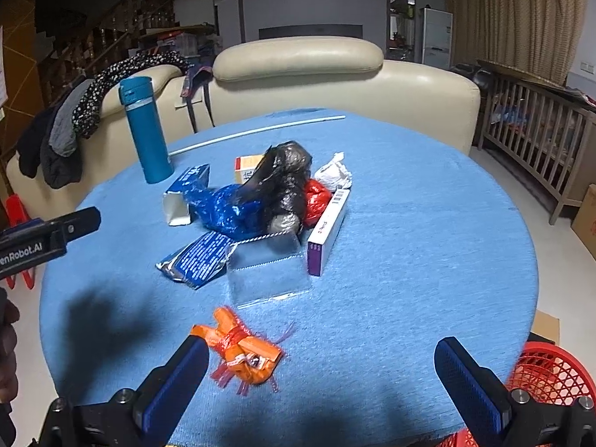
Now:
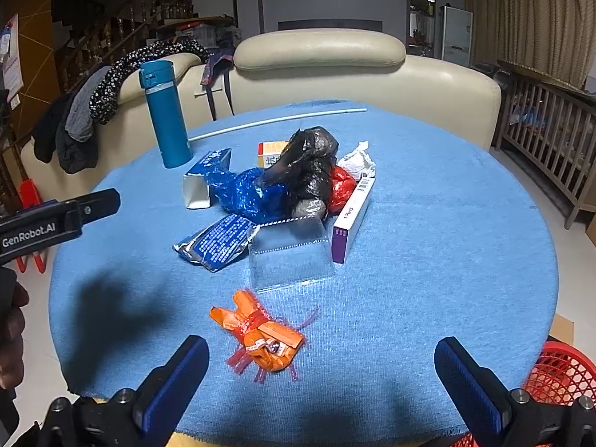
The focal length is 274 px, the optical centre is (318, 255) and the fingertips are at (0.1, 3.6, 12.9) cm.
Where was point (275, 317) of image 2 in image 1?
[254, 332]
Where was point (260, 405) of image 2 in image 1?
[244, 416]
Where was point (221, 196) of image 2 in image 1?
[201, 213]
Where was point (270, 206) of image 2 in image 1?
[247, 222]
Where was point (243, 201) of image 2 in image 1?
[221, 218]
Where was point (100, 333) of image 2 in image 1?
[89, 350]
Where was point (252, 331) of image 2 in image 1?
[232, 346]
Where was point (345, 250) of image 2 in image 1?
[321, 263]
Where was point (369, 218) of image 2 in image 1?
[345, 229]
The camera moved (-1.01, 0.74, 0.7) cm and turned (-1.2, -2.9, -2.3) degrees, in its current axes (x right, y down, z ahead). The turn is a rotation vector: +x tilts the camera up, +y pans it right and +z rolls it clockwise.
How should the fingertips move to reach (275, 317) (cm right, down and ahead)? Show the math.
In image 1: (254, 332)
Lens distortion: small
Corrected for the turn = (254, 332) rotated by (1.2, 2.9, 2.3) degrees = (266, 323)
Disparity in x = 266 − 275 = -9 px, too small to triangulate
Depth by eye ≈ 22.8 cm
Right of the camera ≈ -3.8 cm
Down from the camera ≈ 5.3 cm
Offset = (right, down, depth) − fingertips = (-3.8, 5.3, 22.8) − (0.1, 3.6, 12.9) = (-3.9, 1.7, 9.9) cm
If I closed now, would that point be between the fingertips? no
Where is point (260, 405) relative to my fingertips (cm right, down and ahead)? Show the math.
In image 1: (244, 416)
Lens distortion: too large to triangulate
Depth by eye ≈ 17.3 cm
Right of the camera ≈ -4.2 cm
Down from the camera ≈ 10.8 cm
Offset = (right, down, depth) − fingertips = (-4.2, 10.8, 17.3) − (0.1, 3.6, 12.9) = (-4.3, 7.2, 4.4) cm
If I closed now, would that point be between the fingertips? no
